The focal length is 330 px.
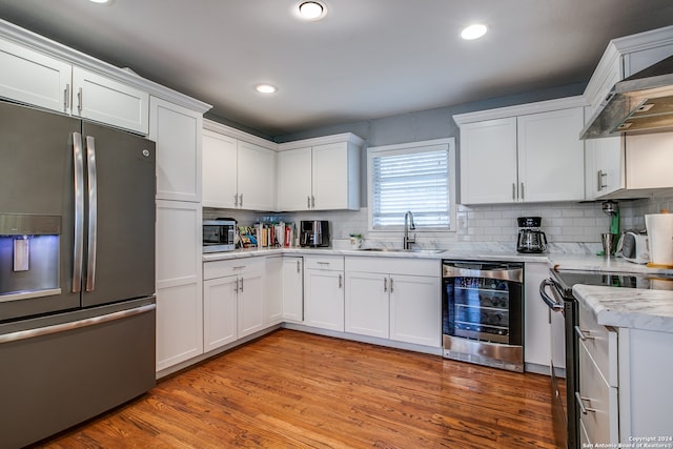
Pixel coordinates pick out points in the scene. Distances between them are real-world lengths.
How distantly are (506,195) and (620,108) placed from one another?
59.2 inches

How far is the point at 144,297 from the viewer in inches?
88.5

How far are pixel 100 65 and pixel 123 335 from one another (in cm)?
171

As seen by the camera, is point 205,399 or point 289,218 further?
point 289,218

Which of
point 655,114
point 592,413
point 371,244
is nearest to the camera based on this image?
point 592,413

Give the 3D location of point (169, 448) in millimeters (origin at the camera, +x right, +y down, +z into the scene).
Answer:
(-888, 1193, 1764)

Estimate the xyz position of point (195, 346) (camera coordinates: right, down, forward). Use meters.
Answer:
(-1.16, 1.00, 2.71)

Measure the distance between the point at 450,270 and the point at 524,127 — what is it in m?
1.43

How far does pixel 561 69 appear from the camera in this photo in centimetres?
274

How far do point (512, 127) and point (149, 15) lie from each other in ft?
9.53

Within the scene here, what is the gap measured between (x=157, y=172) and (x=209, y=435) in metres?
1.78

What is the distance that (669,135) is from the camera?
1921 millimetres

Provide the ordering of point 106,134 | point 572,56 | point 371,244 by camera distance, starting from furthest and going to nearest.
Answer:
point 371,244
point 572,56
point 106,134

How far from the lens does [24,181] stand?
1690 millimetres

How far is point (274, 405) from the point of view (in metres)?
2.18

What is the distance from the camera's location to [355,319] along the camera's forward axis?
3354 mm

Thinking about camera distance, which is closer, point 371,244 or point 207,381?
point 207,381

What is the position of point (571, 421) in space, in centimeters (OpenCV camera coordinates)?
(102, 85, 144)

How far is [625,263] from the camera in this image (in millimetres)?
2107

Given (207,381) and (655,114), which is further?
(207,381)

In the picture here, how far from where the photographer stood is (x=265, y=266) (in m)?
3.51

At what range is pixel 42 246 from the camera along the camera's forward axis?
5.80ft

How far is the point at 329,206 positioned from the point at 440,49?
6.61 feet
